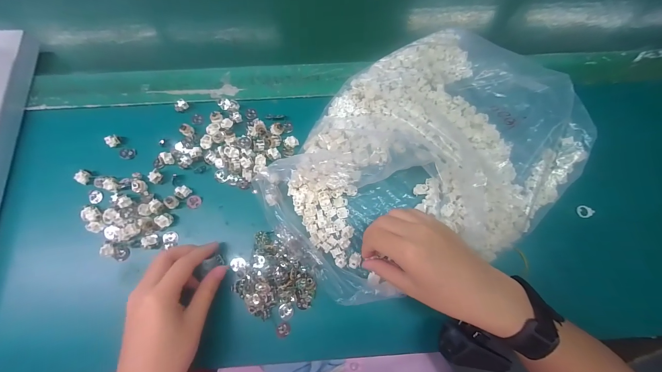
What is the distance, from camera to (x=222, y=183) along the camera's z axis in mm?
336

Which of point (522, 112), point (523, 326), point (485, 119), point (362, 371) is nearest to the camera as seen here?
point (523, 326)

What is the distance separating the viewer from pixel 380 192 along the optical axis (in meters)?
0.335

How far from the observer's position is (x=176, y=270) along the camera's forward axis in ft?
0.847

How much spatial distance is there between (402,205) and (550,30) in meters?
0.358

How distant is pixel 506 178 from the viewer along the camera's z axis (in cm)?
33.1

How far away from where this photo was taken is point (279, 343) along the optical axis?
31.9 cm

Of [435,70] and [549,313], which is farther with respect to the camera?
[435,70]

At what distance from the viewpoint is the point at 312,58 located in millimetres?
890

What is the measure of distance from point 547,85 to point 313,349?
1.270 ft

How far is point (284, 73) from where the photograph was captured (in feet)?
1.226

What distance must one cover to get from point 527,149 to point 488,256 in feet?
0.439

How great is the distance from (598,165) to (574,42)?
19.1 centimetres

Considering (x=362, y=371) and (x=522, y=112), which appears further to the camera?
(x=362, y=371)

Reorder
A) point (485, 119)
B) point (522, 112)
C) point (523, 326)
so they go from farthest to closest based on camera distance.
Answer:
1. point (485, 119)
2. point (522, 112)
3. point (523, 326)

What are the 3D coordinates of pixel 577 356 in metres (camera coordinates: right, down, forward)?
(0.217, 0.150, 0.247)

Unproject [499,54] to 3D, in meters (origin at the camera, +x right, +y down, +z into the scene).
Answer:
(0.206, -0.161, 0.342)

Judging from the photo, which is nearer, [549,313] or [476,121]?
[549,313]

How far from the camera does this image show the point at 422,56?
358 millimetres

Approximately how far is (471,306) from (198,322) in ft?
0.786

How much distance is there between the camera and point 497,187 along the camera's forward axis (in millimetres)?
310

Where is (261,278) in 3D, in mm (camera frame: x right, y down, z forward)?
(-75, 99, 300)

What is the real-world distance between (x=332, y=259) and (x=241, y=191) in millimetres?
134
